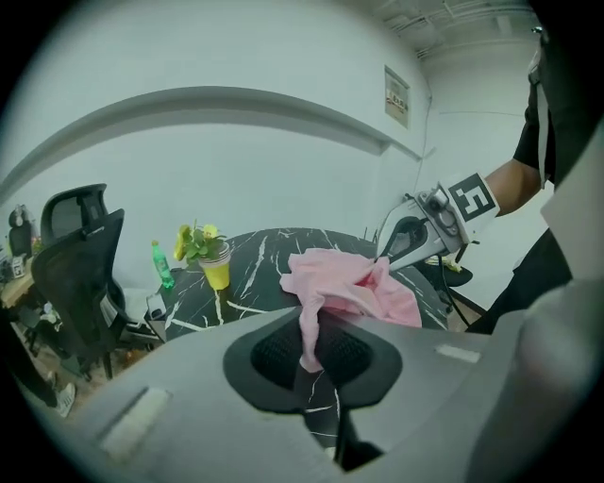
what is distance of the spot at 182,208 to the camera
(A) 0.71 meters
(B) 1.53 meters
(A)
what is distance of the spot at 184,147 to the camera
(A) 0.59 meters
(B) 1.09 meters
(C) 1.99 meters
(D) 0.33 meters
(A)
what is distance of the spot at 199,196 to the camera
(A) 0.74 meters
(B) 0.42 meters
(A)
what is distance of the spot at 411,175 to the camera
(A) 1.36 meters
(B) 2.47 meters
(C) 0.41 meters
(D) 0.75 meters
(A)
what is distance of the spot at 350,145 to the camera
(A) 0.50 meters
(B) 1.04 meters
(B)
what is distance of the spot at 424,267 to the camera
(A) 0.52 meters
(B) 1.01 meters
(B)
Taking depth into account, what's the distance between the spot at 424,267 and the spot at 350,145?
(A) 1.22 meters
(B) 0.61 meters
(A)
